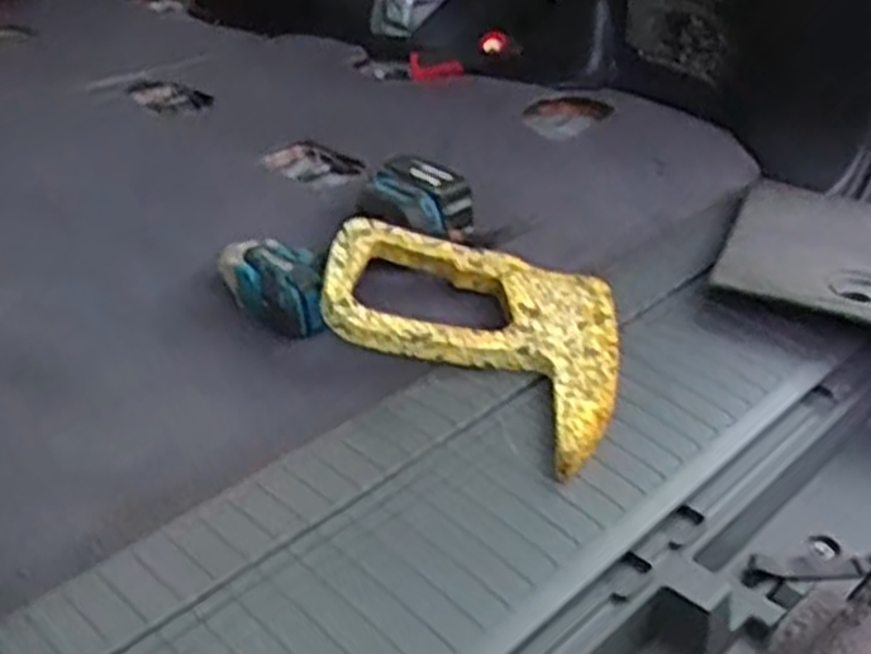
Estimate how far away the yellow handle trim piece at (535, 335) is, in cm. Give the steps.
Endpoints: (335, 233), (613, 413)
Actual size ≈ 28.6 cm
Apparent size = √((613 − 335)² + (413 − 233)²) = 331 px
Focal length ≈ 980 px
Depth = focal length × actual size / apparent size = 980 × 28.6 / 331 = 84.7 cm
